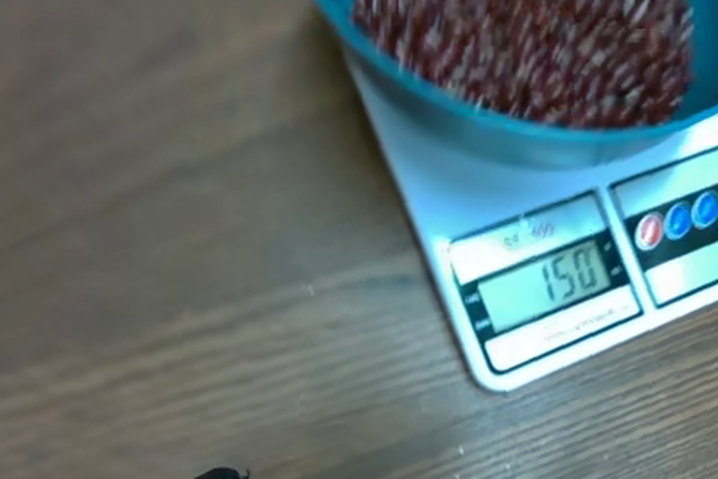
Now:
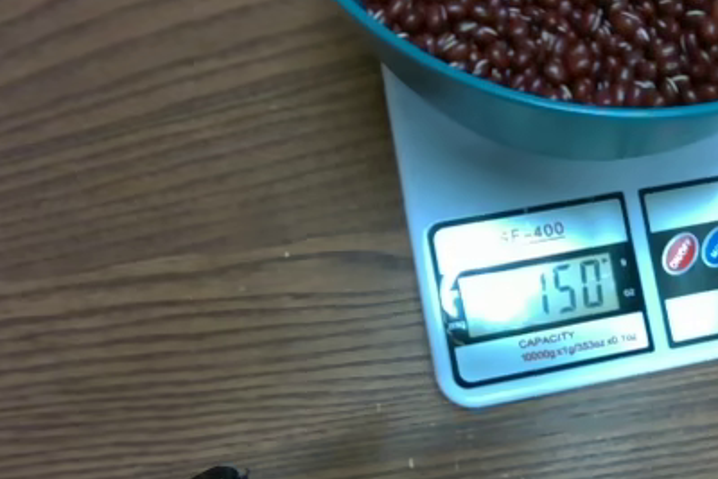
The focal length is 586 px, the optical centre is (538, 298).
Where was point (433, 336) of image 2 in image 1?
[463, 336]
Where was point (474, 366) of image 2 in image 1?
[504, 355]
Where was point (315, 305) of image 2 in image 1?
[346, 331]
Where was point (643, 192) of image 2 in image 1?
[612, 187]
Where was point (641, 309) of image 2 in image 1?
[627, 282]
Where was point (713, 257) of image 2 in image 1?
[675, 230]
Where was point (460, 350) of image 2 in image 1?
[489, 344]
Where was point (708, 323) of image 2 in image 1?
[681, 284]
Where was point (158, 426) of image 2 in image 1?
[227, 466]
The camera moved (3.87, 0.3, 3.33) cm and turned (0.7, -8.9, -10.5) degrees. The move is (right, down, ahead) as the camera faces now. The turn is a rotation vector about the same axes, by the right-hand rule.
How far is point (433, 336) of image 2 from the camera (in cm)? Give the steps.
Same point in image 1: (463, 336)
Lens distortion: small
Corrected for the turn = (463, 336) rotated by (-0.7, 8.9, 10.5) degrees = (548, 337)
Parallax in x = 548 - 433 = 115 px
Pixels from centre = 548 - 538 = 10 px
Depth = (focal length · move right - pixels from centre · move ahead) / parallax = (586 · 3.87 - 10 · 3.33) / 115 = (2267.82 - 33.3) / 115 = 2234.52 / 115 = 19.4 cm
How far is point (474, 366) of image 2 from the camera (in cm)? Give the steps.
Same point in image 1: (504, 355)
Lens distortion: small
Corrected for the turn = (504, 355) rotated by (-0.7, 8.9, 10.5) degrees = (584, 363)
Parallax in x = 584 - 474 = 110 px
Pixels from centre = 584 - 538 = 46 px
Depth = (focal length · move right - pixels from centre · move ahead) / parallax = (586 · 3.87 - 46 · 3.33) / 110 = (2267.82 - 153.18) / 110 = 2114.64 / 110 = 19.2 cm
